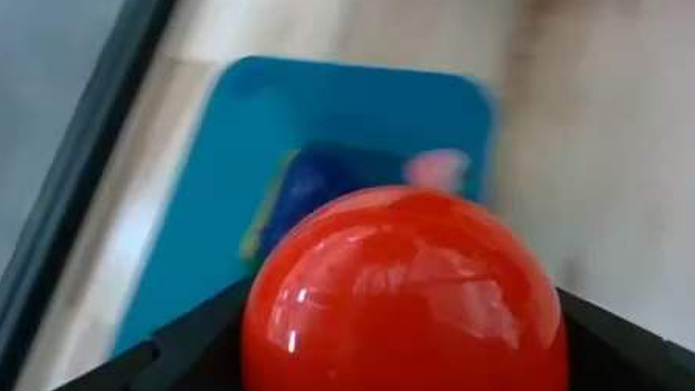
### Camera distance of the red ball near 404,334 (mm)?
78 mm

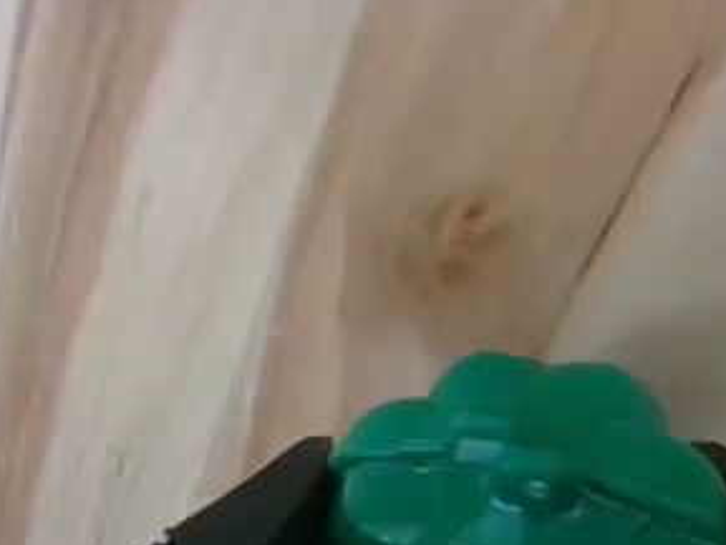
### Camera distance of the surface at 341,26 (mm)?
118 mm

